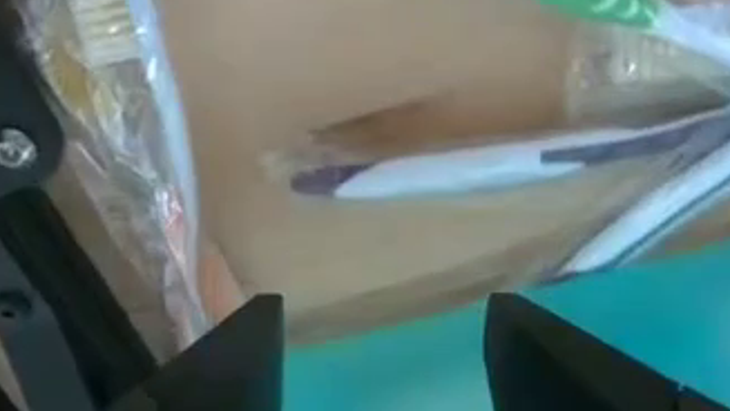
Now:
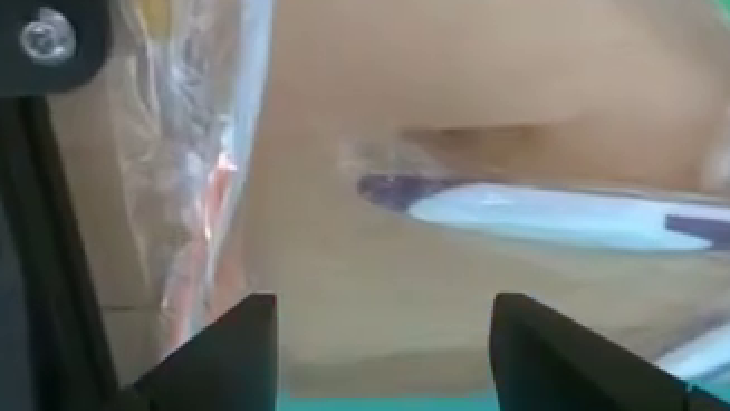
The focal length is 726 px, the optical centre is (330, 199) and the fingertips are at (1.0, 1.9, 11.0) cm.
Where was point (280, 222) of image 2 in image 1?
[239, 223]
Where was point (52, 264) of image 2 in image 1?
[74, 298]
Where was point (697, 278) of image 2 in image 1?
[586, 186]
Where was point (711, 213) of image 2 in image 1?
[577, 141]
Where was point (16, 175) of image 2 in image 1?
[26, 245]
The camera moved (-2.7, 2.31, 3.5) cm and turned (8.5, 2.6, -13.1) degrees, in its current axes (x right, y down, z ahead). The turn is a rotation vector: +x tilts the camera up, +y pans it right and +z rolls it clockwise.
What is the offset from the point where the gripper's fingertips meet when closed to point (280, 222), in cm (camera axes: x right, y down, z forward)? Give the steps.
In image 1: (239, 223)
Lens distortion: small
Corrected for the turn = (239, 223) rotated by (-8.5, -2.6, 13.1) degrees = (188, 306)
Disparity in x = 188 − 280 = -92 px
Pixels from centre = 188 − 330 = -142 px
Depth = (focal length × move right − pixels from centre × move ahead) / disparity = (726 × (-2.7) − (-142) × 3.5) / (-92) = (-1960.2 − (-497)) / (-92) = -1463.2 / (-92) = 15.9 cm
Right of the camera = (x − centre x) × depth / focal length = (280 − 330) × 15.9 / 726 = -1.1 cm
Down from the camera = (y − centre y) × depth / focal length = (222 − 199) × 15.9 / 726 = 0.5 cm
From the fingertips = (right, down, depth) − fingertips = (-1.1, 0.5, 15.9) − (1.0, 1.9, 11.0) = (-2.1, -1.4, 4.9) cm
Between the fingers? no
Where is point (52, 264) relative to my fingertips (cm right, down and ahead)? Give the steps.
In image 1: (74, 298)
Lens distortion: small
Corrected for the turn = (74, 298) rotated by (-8.5, -2.6, 13.1) degrees = (0, 344)
Disparity in y = 344 − 264 = 80 px
Pixels from centre = 344 − 199 = 145 px
Depth = (focal length × move down − pixels from centre × move ahead) / disparity = (726 × 2.31 − 145 × 3.5) / 80 = (1677.06 − 507.5) / 80 = 1169.56 / 80 = 14.6 cm
Right of the camera = (x − centre x) × depth / focal length = (52 − 330) × 14.6 / 726 = -5.6 cm
Down from the camera = (y − centre y) × depth / focal length = (264 − 199) × 14.6 / 726 = 1.3 cm
From the fingertips = (right, down, depth) − fingertips = (-5.6, 1.3, 14.6) − (1.0, 1.9, 11.0) = (-6.6, -0.6, 3.6) cm
Between the fingers? no
